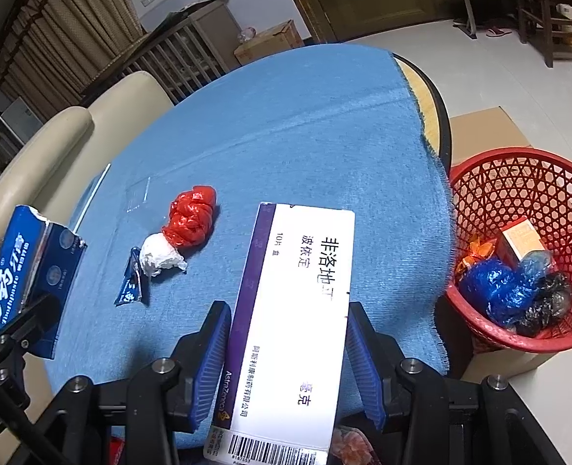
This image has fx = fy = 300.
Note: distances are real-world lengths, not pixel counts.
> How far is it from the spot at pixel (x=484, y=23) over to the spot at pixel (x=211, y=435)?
2.713 m
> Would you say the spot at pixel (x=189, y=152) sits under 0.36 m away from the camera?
no
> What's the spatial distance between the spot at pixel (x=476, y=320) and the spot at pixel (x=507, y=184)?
0.207 m
